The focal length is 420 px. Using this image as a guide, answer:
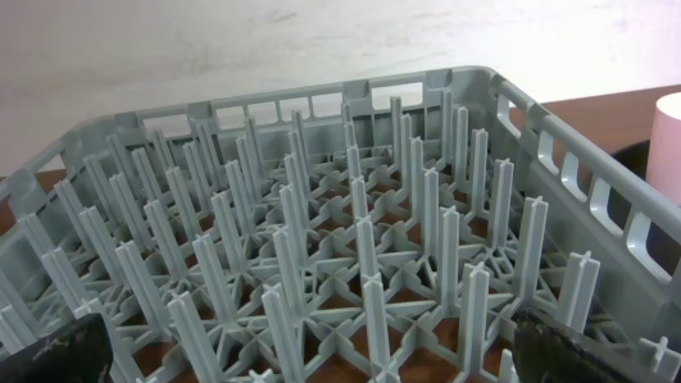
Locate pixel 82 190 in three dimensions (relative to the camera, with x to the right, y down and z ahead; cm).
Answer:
(-28.9, -0.1, 44.8)

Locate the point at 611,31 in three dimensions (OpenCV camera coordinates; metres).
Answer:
(0.368, -0.219, 0.583)

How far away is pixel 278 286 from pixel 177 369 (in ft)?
0.404

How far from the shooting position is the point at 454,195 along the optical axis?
43.1 cm

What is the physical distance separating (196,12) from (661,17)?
2.030 ft

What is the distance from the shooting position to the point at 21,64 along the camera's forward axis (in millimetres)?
544

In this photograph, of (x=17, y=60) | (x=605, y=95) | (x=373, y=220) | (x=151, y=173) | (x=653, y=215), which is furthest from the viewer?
(x=605, y=95)

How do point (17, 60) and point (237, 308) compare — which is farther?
point (17, 60)

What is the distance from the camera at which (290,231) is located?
1.071 ft

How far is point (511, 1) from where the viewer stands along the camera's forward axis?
555mm

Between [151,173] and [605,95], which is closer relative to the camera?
[151,173]

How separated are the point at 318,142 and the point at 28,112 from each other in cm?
44.0

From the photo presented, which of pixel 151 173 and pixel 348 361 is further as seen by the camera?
pixel 151 173

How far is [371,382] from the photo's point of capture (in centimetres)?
25.3

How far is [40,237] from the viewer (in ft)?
1.200

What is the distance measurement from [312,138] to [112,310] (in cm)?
28.9

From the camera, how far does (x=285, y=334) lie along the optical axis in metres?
0.234

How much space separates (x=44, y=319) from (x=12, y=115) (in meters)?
0.418

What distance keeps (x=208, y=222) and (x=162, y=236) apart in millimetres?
101

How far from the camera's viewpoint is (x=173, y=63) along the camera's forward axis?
0.561 meters

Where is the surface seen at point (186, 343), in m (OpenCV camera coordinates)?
(-0.089, 0.088, 0.234)

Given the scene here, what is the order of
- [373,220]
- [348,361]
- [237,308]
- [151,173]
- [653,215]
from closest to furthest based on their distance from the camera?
[653,215] → [348,361] → [237,308] → [373,220] → [151,173]

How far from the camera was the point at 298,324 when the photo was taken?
0.296 meters
